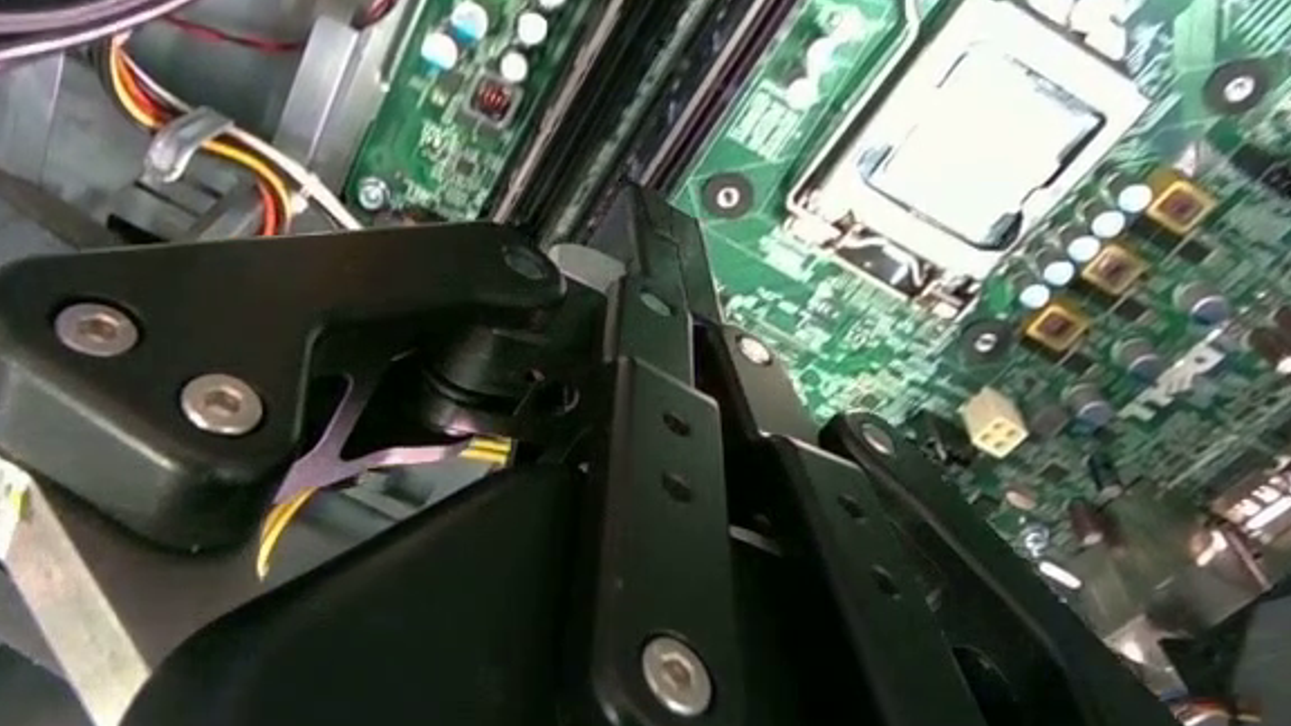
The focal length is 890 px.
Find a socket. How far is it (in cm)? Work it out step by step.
Location: (978, 137)
Edge pixels: (845, 266), (1045, 21)
Span in the image = √((1045 - 845)² + (266 - 21)²) = 316 px
True span ≈ 6.6 cm
Distance from the camera = focal length × true span / span in the image = 890 × 6.6 / 316 = 18.6 cm
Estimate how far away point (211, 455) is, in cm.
6.9
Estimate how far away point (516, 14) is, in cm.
18.4
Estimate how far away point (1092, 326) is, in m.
0.213
